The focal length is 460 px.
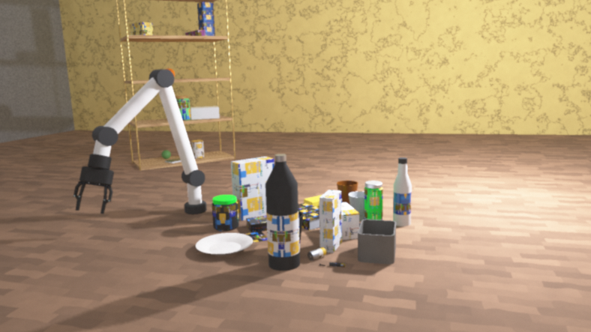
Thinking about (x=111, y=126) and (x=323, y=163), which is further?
(x=323, y=163)

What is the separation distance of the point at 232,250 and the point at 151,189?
0.949 meters

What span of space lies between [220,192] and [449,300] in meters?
1.256

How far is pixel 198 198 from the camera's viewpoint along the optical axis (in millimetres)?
1768

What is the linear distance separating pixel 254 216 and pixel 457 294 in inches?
32.46

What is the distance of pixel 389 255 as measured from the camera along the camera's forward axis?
1.251 meters

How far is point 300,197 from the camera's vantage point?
195.1cm

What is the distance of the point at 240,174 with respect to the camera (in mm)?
1632

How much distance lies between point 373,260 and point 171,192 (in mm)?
1163

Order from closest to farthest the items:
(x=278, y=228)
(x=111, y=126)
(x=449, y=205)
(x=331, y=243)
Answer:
(x=278, y=228) < (x=331, y=243) < (x=111, y=126) < (x=449, y=205)

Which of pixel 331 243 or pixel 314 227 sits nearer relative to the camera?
pixel 331 243

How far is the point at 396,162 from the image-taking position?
2.628 m

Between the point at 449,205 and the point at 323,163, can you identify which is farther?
the point at 323,163

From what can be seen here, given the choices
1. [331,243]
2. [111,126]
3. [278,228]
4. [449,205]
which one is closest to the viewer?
[278,228]

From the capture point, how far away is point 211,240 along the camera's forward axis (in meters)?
1.445

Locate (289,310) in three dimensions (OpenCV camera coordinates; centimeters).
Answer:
(-1.3, 32.6, 102.9)

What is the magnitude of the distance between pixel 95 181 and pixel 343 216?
0.831 meters

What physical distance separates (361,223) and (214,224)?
0.527 m

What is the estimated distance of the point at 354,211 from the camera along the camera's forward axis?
145.2cm

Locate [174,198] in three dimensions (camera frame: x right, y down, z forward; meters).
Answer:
(-0.527, 0.144, 1.989)

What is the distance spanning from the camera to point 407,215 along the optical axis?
1.550 meters

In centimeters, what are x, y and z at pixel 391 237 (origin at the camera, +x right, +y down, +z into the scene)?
(26.0, 19.4, 124.0)

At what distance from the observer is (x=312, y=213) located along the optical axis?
160.8cm
